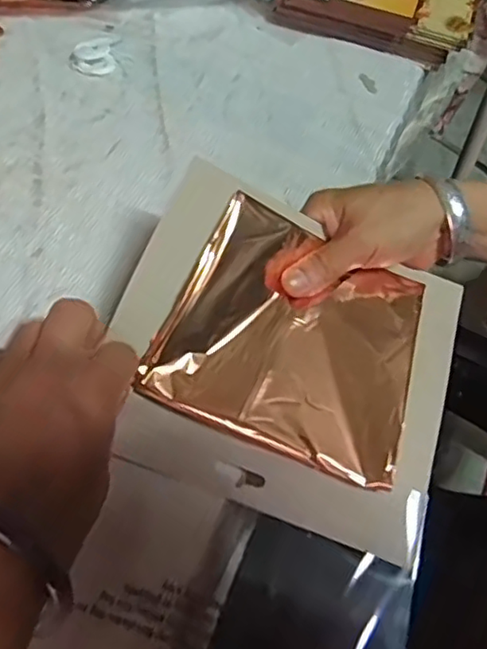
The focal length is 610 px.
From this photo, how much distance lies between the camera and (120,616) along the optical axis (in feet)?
1.032

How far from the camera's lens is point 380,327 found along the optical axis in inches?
14.56

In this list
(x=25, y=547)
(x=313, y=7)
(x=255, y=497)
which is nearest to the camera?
(x=25, y=547)

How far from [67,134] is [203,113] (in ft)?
0.356

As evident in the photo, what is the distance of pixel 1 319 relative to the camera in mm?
392

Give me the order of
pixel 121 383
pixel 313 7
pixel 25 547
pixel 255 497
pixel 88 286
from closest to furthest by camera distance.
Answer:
pixel 25 547
pixel 121 383
pixel 255 497
pixel 88 286
pixel 313 7

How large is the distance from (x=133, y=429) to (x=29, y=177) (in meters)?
0.214

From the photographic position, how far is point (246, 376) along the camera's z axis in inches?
13.99

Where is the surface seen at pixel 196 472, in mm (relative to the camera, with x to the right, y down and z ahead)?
(-23, 74, 348)

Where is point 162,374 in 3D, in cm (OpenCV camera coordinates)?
(-4.2, 2.4, 34.6)

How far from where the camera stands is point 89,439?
258 millimetres

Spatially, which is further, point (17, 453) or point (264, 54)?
point (264, 54)

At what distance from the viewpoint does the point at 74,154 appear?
46.0 cm

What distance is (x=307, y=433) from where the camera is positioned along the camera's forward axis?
347 mm

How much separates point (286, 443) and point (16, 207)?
249 millimetres

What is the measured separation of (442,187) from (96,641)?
0.298 meters

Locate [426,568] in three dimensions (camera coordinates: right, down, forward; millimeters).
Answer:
(99, 126, 357)

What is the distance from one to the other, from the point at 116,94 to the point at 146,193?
11.0 centimetres

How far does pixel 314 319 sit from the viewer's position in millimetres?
366

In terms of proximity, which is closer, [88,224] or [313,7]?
[88,224]

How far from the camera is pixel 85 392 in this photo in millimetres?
264

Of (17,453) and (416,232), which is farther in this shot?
(416,232)

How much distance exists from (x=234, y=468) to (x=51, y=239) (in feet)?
0.652
